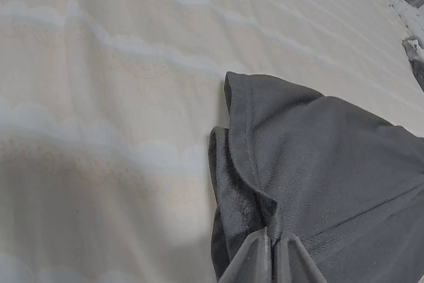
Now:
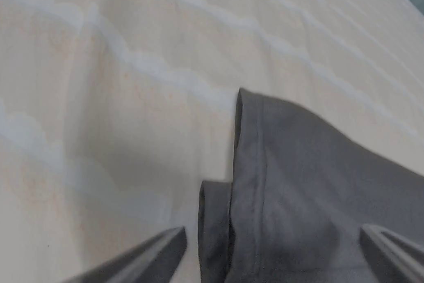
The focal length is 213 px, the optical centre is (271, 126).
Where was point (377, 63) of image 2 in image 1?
[318, 22]
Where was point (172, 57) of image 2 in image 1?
[147, 36]
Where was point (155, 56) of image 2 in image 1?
[133, 37]
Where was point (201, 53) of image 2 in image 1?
[170, 30]
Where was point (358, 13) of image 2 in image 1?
out of view
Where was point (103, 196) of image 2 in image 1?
[120, 151]
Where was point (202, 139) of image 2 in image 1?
[188, 96]
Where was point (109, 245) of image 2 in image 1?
[134, 191]
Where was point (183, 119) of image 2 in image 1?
[169, 83]
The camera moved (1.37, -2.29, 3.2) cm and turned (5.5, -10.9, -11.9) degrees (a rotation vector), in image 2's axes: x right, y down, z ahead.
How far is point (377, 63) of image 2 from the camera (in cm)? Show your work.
Match in image 1: (318, 22)
Lens distortion: too large to triangulate
Depth by eye ~ 28.9 cm
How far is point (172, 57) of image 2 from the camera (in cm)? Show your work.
Match in image 1: (147, 36)
Lens distortion: too large to triangulate
Depth by eye ~ 12.7 cm
